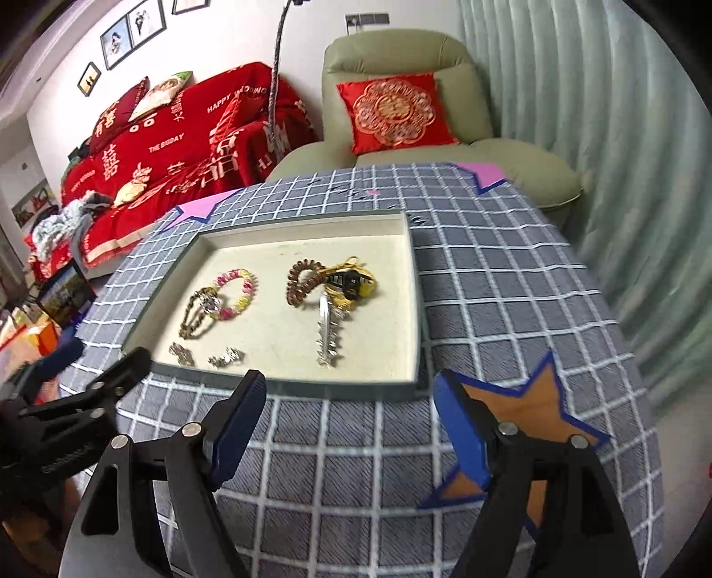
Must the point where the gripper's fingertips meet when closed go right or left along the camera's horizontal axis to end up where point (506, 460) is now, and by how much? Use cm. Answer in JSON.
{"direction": "right", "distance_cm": 4.2}

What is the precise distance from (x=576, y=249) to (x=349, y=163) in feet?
2.661

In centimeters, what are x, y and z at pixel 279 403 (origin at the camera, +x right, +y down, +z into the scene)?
(-5.4, 7.7, 19.9)

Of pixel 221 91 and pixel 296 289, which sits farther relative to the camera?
pixel 221 91

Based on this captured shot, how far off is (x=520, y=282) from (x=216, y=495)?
0.339m

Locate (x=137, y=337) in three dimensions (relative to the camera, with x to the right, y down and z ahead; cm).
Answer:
(-23.5, 3.7, 23.7)

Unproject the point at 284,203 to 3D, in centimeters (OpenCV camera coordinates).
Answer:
(-10.9, -16.9, 43.2)

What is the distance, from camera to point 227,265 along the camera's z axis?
0.331m

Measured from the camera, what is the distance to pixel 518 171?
61.8cm

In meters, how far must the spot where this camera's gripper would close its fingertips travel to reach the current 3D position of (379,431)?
0.071

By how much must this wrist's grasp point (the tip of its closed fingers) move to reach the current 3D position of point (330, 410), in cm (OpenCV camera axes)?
(-1.4, 4.1, 6.0)

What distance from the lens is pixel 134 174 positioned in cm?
130.4

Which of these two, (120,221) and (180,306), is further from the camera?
(120,221)

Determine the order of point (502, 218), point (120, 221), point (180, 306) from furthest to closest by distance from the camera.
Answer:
1. point (120, 221)
2. point (502, 218)
3. point (180, 306)

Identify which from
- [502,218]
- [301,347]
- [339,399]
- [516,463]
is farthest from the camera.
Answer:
[502,218]

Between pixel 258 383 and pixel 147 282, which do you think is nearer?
pixel 258 383

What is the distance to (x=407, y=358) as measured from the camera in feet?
0.674

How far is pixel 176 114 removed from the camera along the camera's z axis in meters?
1.135

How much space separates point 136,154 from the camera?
1.244 meters

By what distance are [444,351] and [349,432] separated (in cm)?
9.8

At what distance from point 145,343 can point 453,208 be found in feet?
1.430

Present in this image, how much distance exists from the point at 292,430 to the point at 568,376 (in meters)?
0.229

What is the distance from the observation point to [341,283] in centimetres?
25.4

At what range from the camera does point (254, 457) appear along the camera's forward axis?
0.555 feet

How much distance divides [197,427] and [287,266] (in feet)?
0.816

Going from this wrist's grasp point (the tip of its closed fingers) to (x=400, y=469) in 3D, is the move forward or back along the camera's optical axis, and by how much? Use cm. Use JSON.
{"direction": "forward", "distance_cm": 2.4}

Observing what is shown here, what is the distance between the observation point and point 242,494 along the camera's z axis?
15.0 cm
